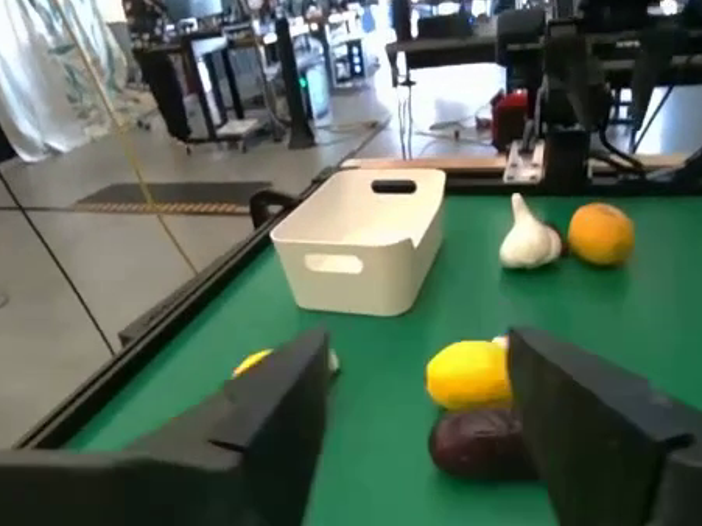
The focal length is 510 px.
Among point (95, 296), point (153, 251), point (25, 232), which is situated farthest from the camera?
point (25, 232)

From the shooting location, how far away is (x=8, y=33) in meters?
5.062

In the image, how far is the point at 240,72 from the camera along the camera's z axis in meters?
5.286

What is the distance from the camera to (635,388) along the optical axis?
0.072m

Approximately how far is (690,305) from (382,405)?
0.294 metres

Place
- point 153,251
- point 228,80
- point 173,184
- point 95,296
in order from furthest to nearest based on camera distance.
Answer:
1. point 228,80
2. point 173,184
3. point 153,251
4. point 95,296

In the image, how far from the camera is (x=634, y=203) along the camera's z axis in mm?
641

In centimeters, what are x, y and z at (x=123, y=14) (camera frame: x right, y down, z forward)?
(-214.4, -234.9, 487.9)

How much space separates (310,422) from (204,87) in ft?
18.266

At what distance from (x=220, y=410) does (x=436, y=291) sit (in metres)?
0.469

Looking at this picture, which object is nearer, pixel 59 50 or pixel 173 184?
pixel 173 184

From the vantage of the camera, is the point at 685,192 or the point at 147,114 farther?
the point at 147,114

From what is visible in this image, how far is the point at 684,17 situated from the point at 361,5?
5.041 m

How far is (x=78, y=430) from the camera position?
0.422 metres

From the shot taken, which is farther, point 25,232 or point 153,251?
point 25,232

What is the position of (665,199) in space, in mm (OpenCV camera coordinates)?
(412, -83, 637)

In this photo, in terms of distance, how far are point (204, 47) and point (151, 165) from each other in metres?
1.260

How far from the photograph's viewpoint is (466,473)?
308mm

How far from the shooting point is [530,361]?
9.4 cm

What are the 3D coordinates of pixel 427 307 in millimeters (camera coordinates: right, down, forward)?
(77, 45, 504)

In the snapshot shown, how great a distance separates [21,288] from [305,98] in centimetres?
291.0

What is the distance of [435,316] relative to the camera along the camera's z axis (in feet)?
1.600

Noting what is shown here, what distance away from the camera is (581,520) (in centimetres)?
7.7
